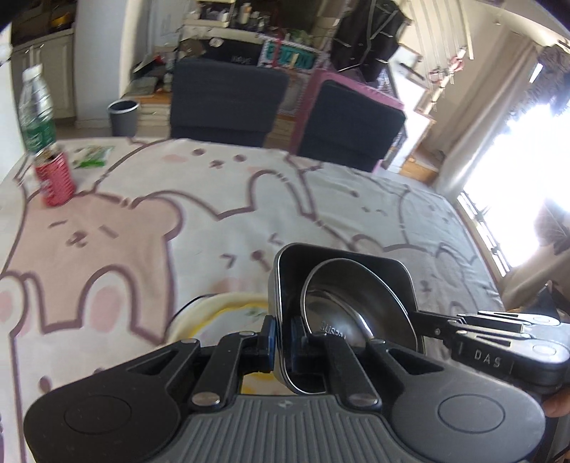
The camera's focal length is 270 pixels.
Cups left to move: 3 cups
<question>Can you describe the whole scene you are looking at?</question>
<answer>I see a table with a patterned cloth, holding a plate, a shiny metal cup-like object by my gripper, a red can and a green-tinted bottle. Dark chairs stand at the far side of the table. Behind them is a cluttered room, with bright light coming in on the right.</answer>
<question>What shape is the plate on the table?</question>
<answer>The plate is round.</answer>
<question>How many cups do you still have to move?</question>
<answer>I still have 3 cups to move.</answer>
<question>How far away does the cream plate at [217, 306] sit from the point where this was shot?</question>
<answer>It's roughly 10.4 inches from the lens.</answer>
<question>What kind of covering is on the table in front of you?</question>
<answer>The table has a pale cloth with a curving, flowery pattern on it.</answer>
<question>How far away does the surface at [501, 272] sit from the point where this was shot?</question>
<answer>It's 76.6 inches away.</answer>
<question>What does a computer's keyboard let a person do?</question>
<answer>A keyboard lets a person type letters, numbers and commands into the computer.</answer>
